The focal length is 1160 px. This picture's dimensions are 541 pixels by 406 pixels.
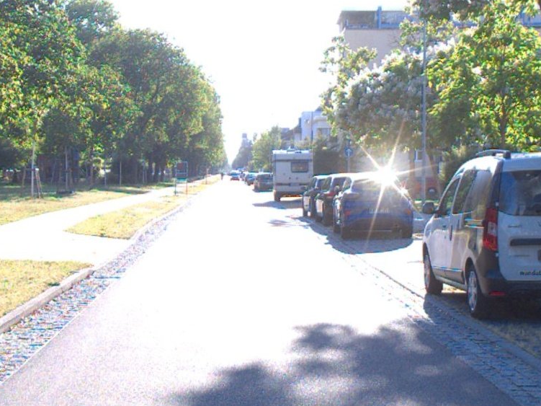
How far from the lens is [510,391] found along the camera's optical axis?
28.2ft

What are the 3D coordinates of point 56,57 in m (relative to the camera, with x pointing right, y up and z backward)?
(-7.01, 4.56, -37.90)

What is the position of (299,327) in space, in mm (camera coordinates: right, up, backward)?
(297, -1206, -11972)

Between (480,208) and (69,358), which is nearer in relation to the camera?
(69,358)

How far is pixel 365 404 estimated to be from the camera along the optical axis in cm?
786

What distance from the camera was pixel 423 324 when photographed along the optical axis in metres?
12.4

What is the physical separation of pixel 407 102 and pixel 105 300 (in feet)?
112

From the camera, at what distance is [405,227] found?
28540 mm

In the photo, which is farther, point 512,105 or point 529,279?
point 512,105

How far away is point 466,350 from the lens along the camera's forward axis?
10696mm

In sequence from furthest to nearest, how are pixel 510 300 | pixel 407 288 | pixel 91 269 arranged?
pixel 91 269
pixel 407 288
pixel 510 300

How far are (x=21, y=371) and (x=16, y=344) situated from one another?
5.06ft

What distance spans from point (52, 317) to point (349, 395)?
219 inches

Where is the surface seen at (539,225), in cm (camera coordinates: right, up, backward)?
(288, -23, -1252)

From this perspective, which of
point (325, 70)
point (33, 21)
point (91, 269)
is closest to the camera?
point (91, 269)

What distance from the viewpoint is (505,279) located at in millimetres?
12506

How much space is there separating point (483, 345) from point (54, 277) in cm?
782

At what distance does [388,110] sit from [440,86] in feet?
7.46

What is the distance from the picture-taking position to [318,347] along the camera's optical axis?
10.4 meters

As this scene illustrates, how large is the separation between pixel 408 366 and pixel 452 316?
3932 millimetres

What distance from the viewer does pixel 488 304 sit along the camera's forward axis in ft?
42.2

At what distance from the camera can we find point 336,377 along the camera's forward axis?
8948 millimetres

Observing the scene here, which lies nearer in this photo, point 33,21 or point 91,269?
point 91,269
